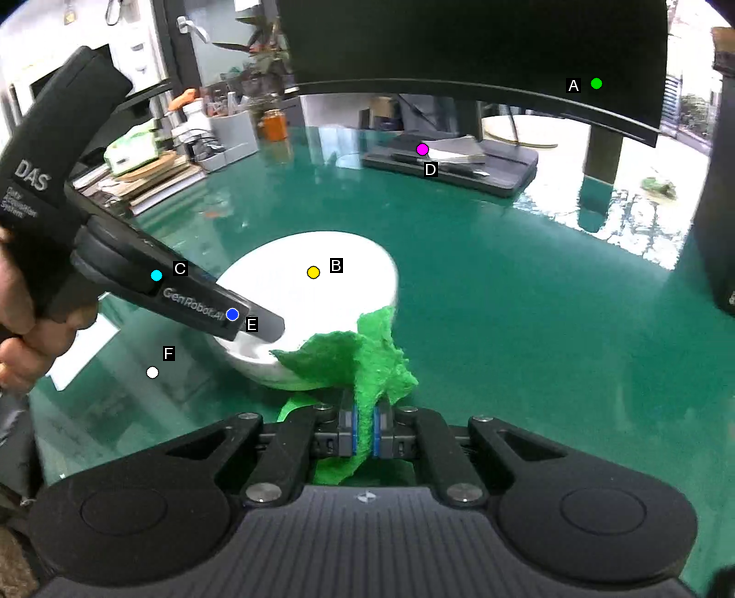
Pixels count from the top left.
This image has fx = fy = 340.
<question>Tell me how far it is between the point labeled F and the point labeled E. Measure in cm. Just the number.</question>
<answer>15.2</answer>
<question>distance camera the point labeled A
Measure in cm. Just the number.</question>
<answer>23.3</answer>
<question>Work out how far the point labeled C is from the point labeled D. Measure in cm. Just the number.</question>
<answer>45.3</answer>
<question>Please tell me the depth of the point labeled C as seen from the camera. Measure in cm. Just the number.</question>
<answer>10.9</answer>
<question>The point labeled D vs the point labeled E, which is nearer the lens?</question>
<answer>point labeled E</answer>
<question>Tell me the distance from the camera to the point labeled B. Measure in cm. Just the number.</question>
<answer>23.5</answer>
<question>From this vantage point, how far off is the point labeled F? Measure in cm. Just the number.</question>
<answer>23.7</answer>
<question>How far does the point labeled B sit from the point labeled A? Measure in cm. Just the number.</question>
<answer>34.7</answer>
